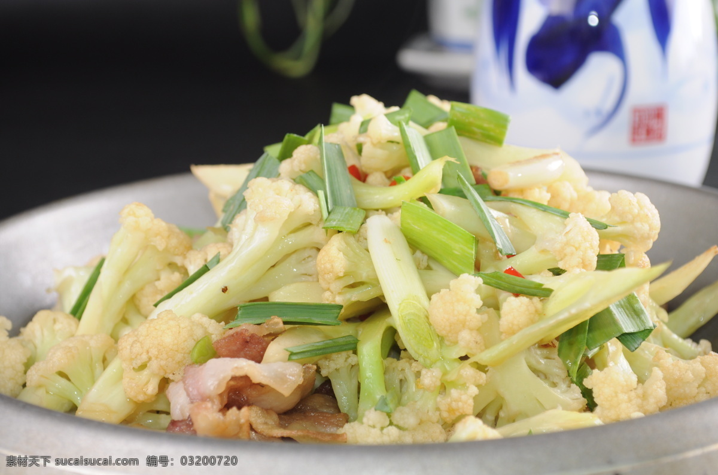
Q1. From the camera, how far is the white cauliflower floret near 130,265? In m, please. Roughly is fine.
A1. The white cauliflower floret near 130,265 sits about 0.37 meters away.

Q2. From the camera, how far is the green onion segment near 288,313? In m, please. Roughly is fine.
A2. The green onion segment near 288,313 sits about 0.32 meters away.

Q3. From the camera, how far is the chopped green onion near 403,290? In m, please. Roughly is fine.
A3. The chopped green onion near 403,290 sits about 0.31 meters away.

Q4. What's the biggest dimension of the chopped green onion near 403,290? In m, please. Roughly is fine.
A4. Probably 0.05 meters.

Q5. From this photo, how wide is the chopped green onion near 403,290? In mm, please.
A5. Around 12 millimeters across.

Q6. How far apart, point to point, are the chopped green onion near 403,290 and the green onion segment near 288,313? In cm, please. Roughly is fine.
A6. Best guess: 4 centimeters.

